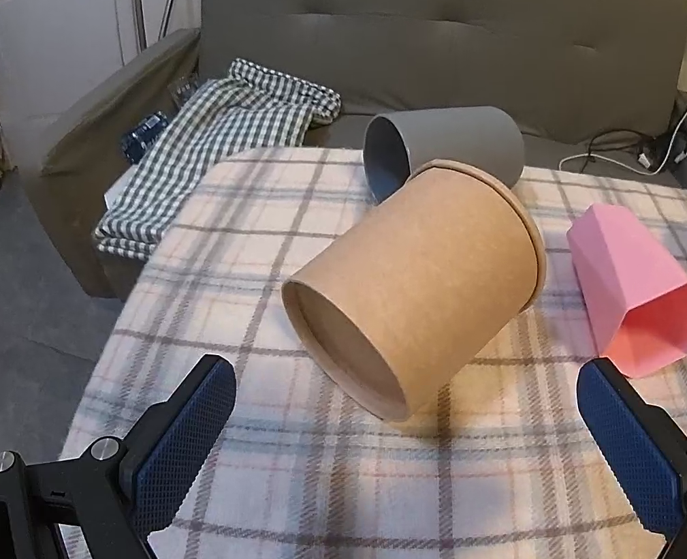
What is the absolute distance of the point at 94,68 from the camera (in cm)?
103.5

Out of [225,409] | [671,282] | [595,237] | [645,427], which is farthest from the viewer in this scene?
[595,237]

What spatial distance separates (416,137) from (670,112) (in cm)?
92.2

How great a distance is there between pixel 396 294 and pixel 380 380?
5.1 centimetres

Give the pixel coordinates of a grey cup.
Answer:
[440, 155]

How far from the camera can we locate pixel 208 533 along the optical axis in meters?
0.142

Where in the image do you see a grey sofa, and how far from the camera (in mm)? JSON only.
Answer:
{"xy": [420, 13], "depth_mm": 727}

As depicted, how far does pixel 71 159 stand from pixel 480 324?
69.8 centimetres

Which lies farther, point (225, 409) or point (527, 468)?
point (527, 468)

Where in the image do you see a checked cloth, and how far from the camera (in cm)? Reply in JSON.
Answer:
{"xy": [230, 129], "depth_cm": 68.6}

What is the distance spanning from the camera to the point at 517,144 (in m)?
0.261

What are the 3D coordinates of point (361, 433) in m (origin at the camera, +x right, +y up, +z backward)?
(0.006, -0.068, -0.176)

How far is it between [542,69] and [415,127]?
0.716 metres

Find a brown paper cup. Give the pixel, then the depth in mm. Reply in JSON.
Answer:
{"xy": [412, 286], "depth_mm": 142}

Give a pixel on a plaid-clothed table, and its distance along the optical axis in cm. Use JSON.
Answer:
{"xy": [420, 524], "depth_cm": 14.5}

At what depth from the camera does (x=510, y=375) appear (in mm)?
194

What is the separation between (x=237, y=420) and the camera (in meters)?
0.179

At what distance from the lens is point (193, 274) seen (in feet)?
0.804

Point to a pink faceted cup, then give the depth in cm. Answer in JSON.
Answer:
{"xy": [637, 292], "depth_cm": 15.9}

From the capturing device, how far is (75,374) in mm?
771

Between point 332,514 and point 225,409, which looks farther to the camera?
point 332,514

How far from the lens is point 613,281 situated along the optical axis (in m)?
0.175

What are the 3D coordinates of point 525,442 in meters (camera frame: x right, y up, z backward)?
(0.080, -0.076, -0.168)
